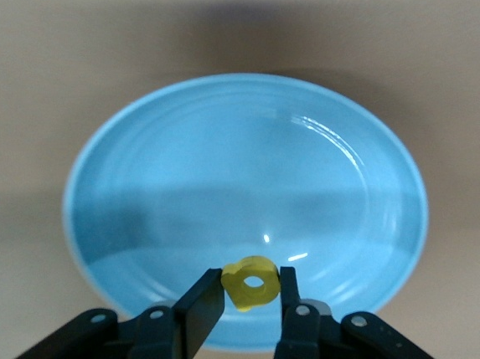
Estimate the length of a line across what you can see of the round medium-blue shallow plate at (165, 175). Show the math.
Actual span ≈ 18.5 cm
Opposite edges: (65, 192), (426, 198)
Span in pixels = √((426 - 65)² + (198 - 192)²) = 361 px
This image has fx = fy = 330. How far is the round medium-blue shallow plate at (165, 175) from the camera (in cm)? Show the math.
Depth = focal length · actual span / span in pixels = 330 · 18.5 / 361 = 16.9 cm
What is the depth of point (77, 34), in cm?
14.9
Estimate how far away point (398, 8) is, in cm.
14.8
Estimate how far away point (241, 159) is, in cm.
17.7
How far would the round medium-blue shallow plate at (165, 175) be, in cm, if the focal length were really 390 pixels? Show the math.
Depth = focal length · actual span / span in pixels = 390 · 18.5 / 361 = 20.0 cm
